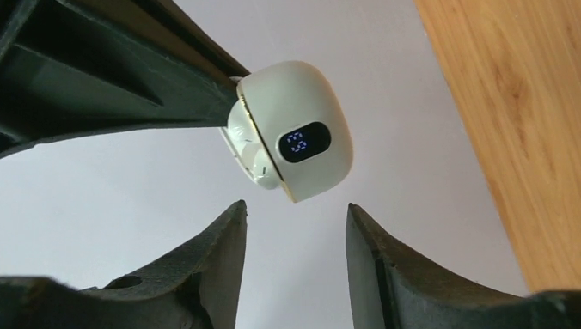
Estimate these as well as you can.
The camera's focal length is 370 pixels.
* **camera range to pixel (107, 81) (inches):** 5
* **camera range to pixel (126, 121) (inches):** 6
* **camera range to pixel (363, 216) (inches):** 5
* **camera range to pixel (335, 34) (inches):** 23
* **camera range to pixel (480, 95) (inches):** 21
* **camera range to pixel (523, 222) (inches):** 22
